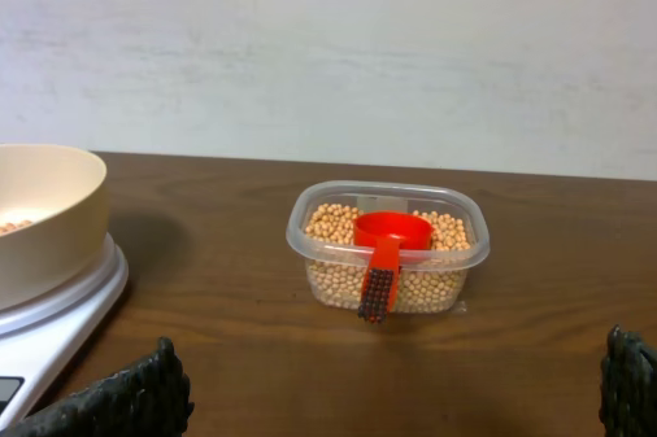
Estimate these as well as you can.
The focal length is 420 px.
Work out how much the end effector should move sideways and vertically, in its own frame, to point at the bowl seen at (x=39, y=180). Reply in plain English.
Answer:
Shift 290mm left and 35mm down.
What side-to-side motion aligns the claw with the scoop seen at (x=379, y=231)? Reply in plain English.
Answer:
My estimate is 7mm left.
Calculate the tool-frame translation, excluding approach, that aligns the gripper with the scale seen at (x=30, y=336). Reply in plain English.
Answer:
Move the gripper 239mm left and 110mm down.
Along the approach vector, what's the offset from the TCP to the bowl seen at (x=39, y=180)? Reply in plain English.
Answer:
Roughly 260mm ahead of the tips.
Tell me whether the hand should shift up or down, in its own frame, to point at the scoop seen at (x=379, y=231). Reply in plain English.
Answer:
You'd move down.
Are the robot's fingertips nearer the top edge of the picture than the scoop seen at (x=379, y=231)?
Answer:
No.
